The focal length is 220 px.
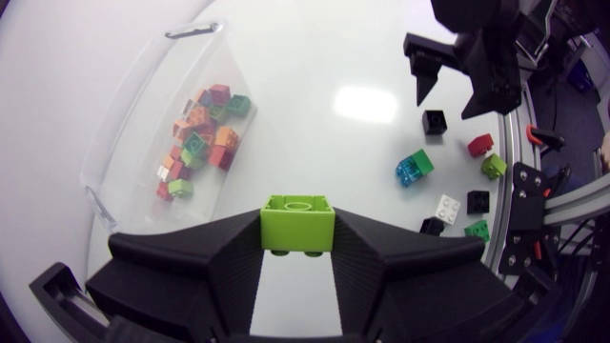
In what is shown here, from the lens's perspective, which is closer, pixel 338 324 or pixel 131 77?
pixel 338 324

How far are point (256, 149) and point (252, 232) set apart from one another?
27.4cm

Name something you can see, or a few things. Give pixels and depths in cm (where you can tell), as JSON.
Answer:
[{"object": "clear container", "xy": [121, 124]}, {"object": "desk", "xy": [362, 57], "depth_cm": 35.5}]

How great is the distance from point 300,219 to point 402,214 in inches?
8.84

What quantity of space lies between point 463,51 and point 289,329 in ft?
1.327

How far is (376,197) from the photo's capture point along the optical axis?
27.1cm

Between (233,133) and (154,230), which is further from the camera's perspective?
(233,133)

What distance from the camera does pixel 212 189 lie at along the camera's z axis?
310mm

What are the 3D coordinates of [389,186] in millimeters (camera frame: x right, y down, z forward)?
(126, 42, 272)

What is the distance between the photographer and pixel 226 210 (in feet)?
1.049

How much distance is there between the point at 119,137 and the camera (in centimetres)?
26.5

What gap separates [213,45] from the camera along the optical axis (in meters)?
0.203

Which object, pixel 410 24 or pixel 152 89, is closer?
pixel 152 89

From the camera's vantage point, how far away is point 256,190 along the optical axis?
1.045 ft

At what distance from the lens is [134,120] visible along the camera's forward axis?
285mm

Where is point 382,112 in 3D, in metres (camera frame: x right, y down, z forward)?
(0.133, -0.065, 0.310)

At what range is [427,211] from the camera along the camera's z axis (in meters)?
0.246

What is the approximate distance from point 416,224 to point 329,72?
283 mm
